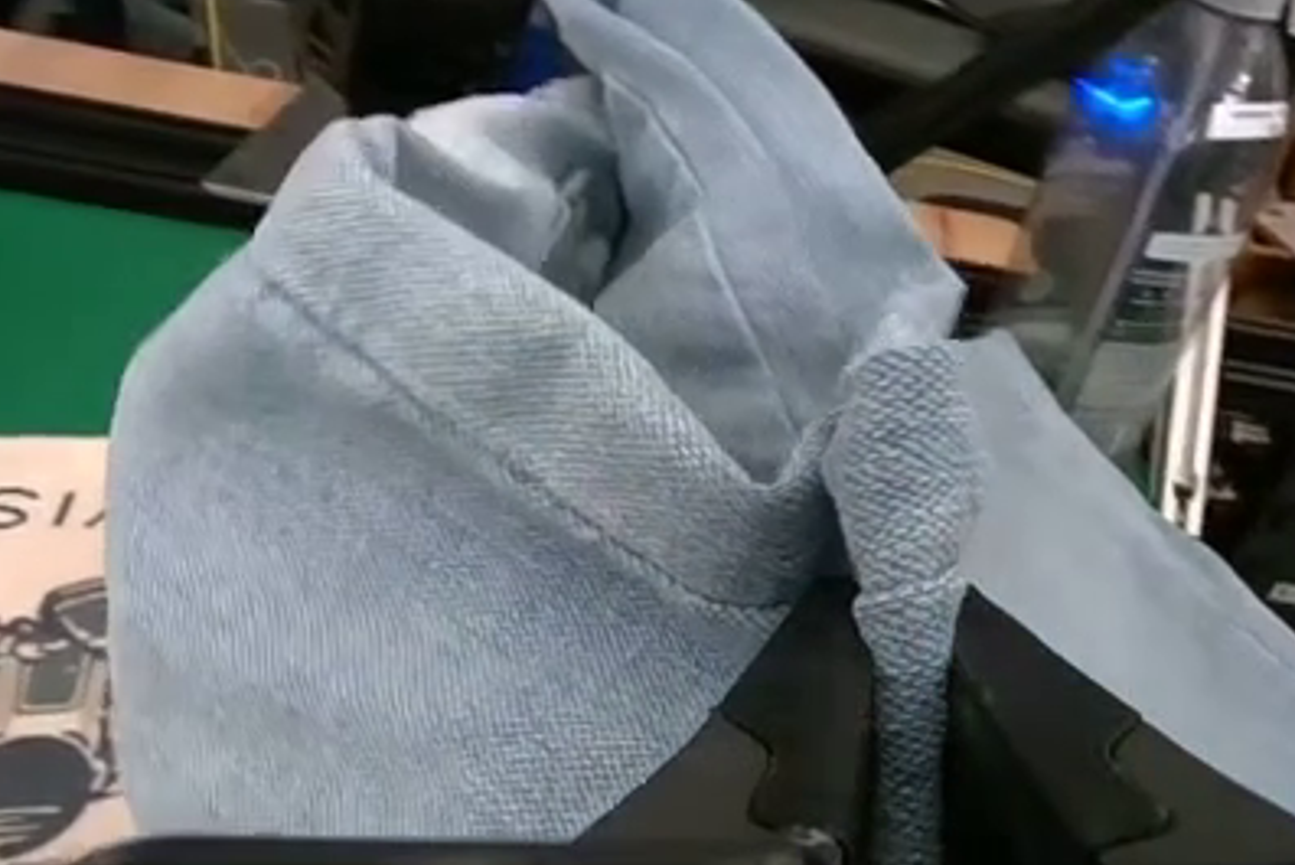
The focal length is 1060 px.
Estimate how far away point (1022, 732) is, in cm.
7.0
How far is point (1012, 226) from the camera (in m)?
0.64
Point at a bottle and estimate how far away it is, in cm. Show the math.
Location: (1175, 132)
Edge pixels: (1085, 72), (1273, 163)
Size in pixels = √((1273 − 1085)² + (163 − 72)²) = 209 px
Physical size ≈ 8.1 cm
Depth = focal length × physical size / size in pixels = 1060 × 8.1 / 209 = 41.1 cm
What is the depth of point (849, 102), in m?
0.70
